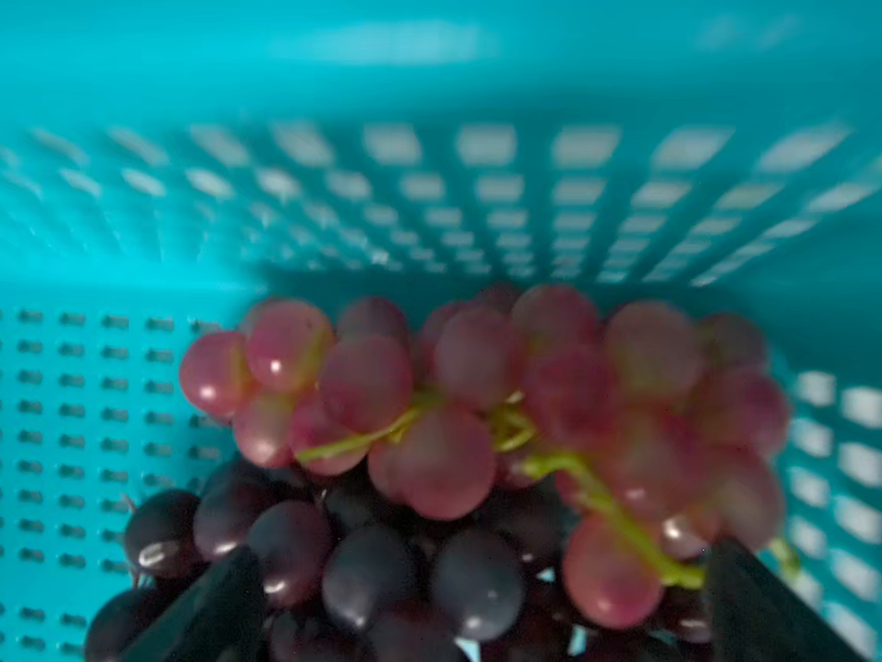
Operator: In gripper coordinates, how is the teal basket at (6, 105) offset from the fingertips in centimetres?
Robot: Approximately 5.3 cm to the left, 7.6 cm up and 0.2 cm back.
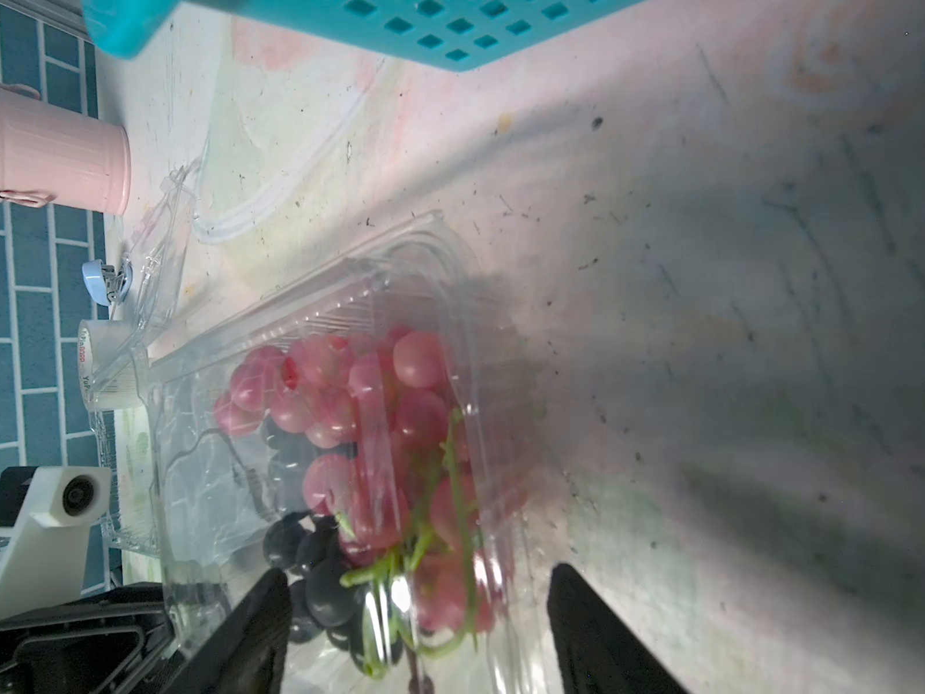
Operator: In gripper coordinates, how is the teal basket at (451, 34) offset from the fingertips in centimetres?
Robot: Approximately 1.2 cm to the right, 11.5 cm up and 7.7 cm forward.
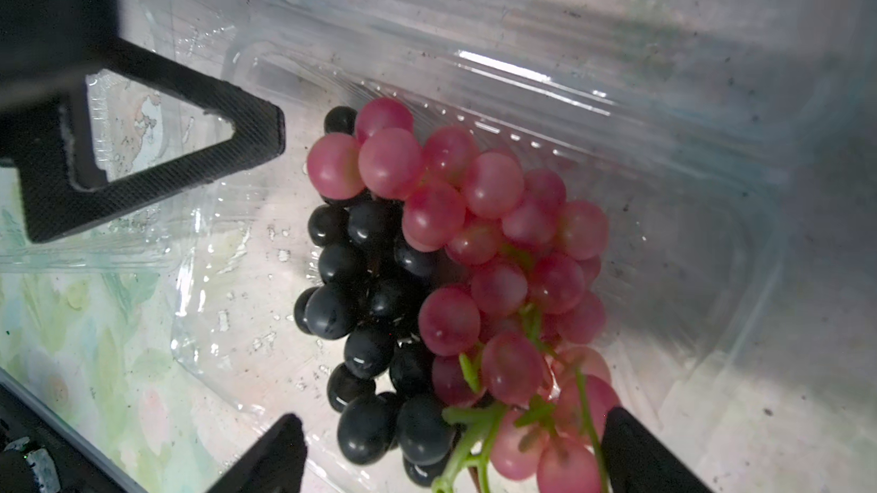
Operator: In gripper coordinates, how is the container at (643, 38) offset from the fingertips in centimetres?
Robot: Approximately 7.2 cm to the right, 8.4 cm up and 8.1 cm forward.
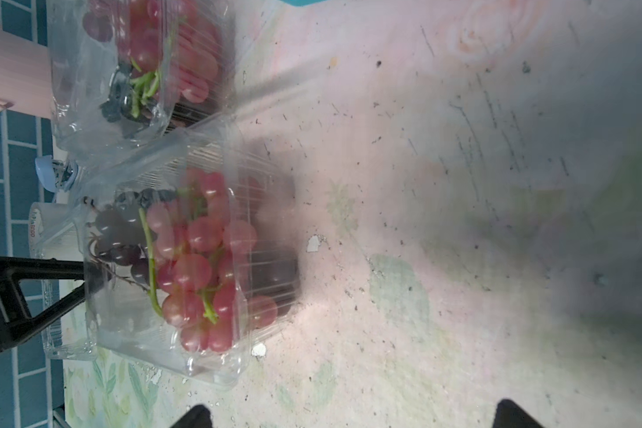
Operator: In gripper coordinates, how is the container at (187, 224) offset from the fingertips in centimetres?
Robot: Approximately 8.6 cm to the left, 2.4 cm up and 8.6 cm forward.
